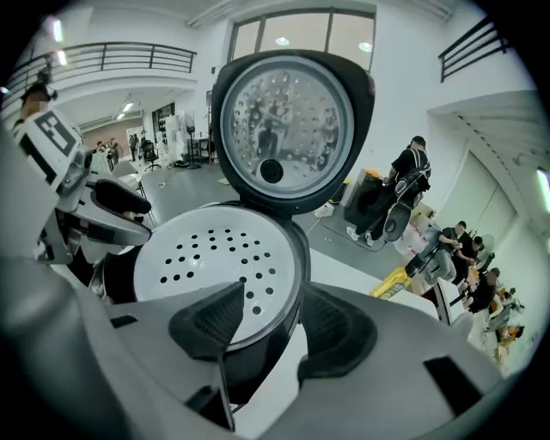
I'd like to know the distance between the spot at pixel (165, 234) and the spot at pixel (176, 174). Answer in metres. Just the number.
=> 3.69
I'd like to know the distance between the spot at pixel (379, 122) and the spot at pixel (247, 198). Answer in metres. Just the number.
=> 2.87
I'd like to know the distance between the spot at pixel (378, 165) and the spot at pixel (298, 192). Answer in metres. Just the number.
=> 2.75
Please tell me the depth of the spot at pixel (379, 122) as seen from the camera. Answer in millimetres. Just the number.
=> 1597
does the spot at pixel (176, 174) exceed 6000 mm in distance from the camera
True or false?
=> false
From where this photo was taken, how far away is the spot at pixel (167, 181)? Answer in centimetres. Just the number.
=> 243
